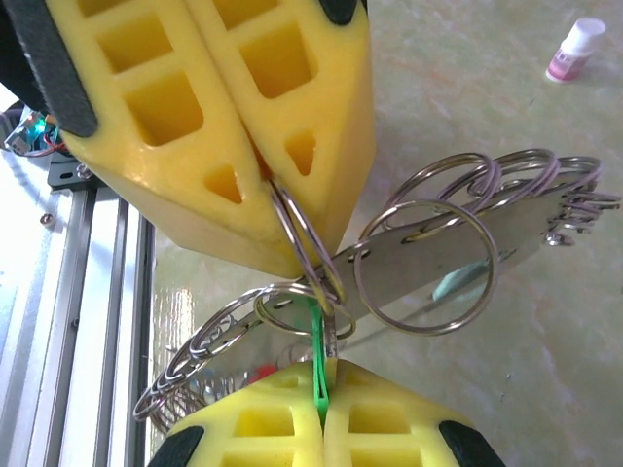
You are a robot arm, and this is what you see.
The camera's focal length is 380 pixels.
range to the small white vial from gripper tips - 0.40 metres.
